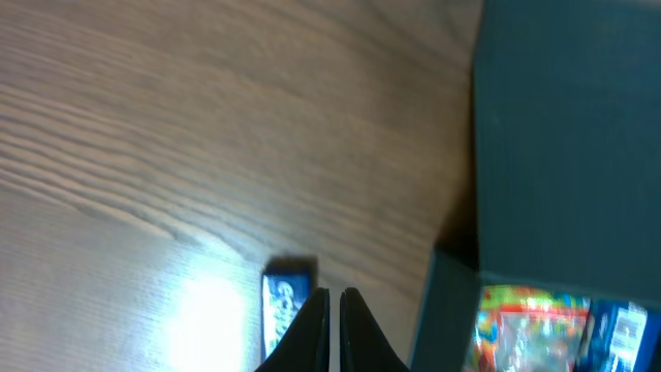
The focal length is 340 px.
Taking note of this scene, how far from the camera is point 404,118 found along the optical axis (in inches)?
11.10

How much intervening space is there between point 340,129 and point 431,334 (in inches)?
7.27

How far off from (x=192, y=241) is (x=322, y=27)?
206mm

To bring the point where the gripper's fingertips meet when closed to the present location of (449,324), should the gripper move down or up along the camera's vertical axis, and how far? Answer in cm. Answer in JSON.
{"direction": "down", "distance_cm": 7.0}

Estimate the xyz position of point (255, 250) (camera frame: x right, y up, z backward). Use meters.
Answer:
(-0.065, -0.054, -0.282)

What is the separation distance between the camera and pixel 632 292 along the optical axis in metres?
0.225

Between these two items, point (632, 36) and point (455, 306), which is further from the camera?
point (632, 36)

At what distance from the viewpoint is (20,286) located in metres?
0.273

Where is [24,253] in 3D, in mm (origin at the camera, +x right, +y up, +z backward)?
(-253, -55, -271)

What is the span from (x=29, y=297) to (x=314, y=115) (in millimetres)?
279

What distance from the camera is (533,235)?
0.225 m

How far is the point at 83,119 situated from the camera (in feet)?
0.874

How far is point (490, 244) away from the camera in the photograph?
21.7 cm

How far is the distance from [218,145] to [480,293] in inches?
8.86

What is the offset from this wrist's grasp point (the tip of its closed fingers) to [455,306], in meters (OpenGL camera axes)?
(0.092, -0.056, -0.153)

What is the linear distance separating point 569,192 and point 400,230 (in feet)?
0.423

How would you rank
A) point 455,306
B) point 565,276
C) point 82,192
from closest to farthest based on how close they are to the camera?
1. point 565,276
2. point 455,306
3. point 82,192

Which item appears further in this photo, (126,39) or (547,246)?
(126,39)

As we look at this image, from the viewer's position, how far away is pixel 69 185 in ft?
0.884

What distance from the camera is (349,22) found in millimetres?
274

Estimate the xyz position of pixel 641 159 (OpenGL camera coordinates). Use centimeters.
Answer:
(25.0, 2.2, -27.0)

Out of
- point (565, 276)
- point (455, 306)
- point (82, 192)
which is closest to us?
point (565, 276)

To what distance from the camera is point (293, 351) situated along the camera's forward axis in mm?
60

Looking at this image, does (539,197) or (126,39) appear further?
(126,39)

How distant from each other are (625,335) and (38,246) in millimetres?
472

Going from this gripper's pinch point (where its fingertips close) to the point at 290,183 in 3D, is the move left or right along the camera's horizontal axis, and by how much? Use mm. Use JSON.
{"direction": "left", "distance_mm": 35}

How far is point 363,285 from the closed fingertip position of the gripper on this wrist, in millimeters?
203
